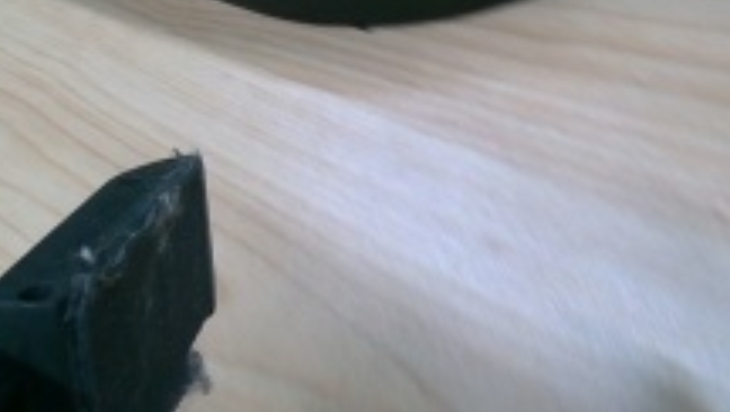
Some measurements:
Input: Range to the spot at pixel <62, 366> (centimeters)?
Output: Roughly 6.8 cm.
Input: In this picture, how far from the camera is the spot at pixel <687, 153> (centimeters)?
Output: Close to 13.4 cm.
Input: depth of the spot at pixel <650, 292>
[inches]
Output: 4.8 in from the camera.
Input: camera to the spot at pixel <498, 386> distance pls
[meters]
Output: Around 0.118 m.
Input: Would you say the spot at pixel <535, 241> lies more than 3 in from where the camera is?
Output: yes
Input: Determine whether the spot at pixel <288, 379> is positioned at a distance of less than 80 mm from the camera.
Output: no
